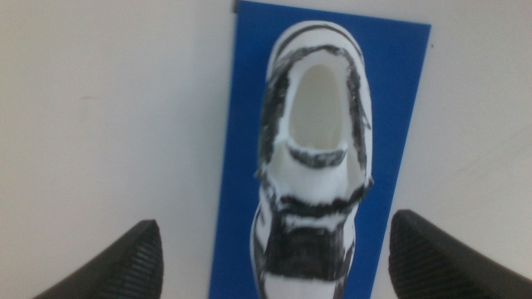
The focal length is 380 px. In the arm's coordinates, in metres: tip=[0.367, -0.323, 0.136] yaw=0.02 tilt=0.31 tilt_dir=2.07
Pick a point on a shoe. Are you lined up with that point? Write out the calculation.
Shoe: at (312, 149)
Going straight down, the gripper lands at: (290, 214)
Error right in the picture ≈ 0.010 m
Error up in the picture ≈ 0.026 m
Picture right, in the arm's axes = (cos(yaw), sin(yaw)) = (cos(0.02), sin(0.02)) = (1.000, 0.020)
Picture up, in the arm's axes = (-sin(yaw), cos(yaw)) = (-0.020, 1.000)
Move = error right × picture right + error up × picture up = 0.010 × (1.000, 0.020) + 0.026 × (-0.020, 1.000) = (0.009, 0.026) m
Target = tip + move = (0.367, -0.323) + (0.009, 0.026) = (0.376, -0.297) m
Length of the move = √(0.009² + 0.026²) = 0.028 m
Lined up (within 0.02 m)? 0.028 ≥ 0.02, so no
